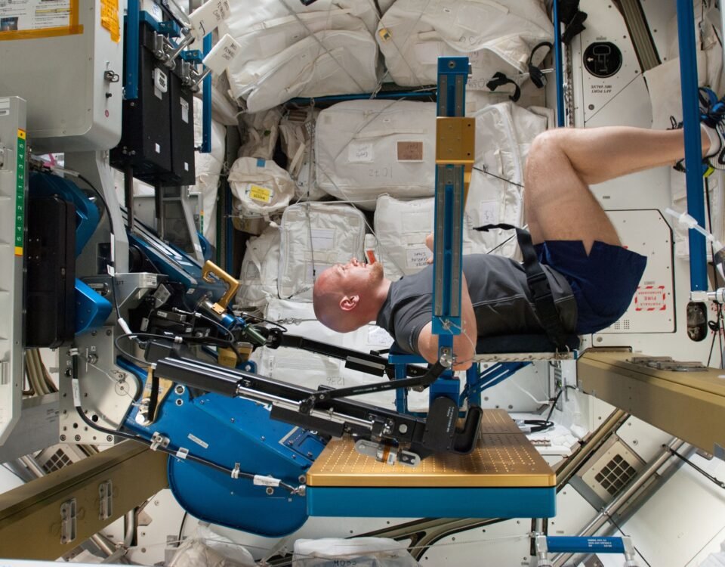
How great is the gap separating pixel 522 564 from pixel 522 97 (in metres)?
3.52

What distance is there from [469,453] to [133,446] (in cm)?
194

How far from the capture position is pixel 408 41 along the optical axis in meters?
4.23

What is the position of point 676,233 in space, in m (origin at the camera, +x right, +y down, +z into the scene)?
(2.03, -0.33, 3.51)

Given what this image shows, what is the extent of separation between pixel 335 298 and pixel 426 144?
2.27 m

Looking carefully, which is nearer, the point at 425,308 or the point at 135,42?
the point at 425,308

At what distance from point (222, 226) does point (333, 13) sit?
1.91 meters

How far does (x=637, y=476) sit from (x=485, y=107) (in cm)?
281

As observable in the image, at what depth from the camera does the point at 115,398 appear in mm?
2289

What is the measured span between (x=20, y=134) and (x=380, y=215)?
264cm

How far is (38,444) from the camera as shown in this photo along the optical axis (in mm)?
2598

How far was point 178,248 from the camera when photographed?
3119 millimetres

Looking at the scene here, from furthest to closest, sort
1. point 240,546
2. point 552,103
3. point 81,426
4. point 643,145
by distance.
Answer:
point 552,103 > point 240,546 > point 81,426 > point 643,145

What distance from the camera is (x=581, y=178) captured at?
2.12 m

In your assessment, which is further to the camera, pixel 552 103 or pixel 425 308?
pixel 552 103

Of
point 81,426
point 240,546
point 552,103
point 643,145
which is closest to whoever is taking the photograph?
point 643,145

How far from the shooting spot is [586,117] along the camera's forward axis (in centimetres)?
371

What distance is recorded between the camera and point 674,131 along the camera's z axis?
80.7 inches

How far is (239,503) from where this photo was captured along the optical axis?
2.82 m

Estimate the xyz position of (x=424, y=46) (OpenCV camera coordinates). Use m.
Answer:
(0.48, -1.85, 4.24)

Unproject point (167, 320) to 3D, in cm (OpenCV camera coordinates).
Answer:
(-86, 16, 239)

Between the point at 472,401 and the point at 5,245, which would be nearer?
the point at 5,245

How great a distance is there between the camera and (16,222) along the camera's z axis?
2.01 m
